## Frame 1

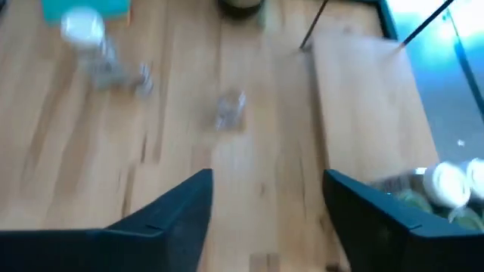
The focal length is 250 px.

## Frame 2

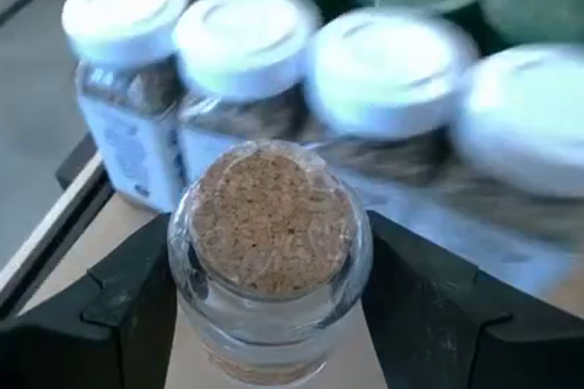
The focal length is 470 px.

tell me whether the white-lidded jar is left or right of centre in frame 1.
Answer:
right
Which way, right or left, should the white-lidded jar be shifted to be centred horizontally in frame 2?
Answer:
left
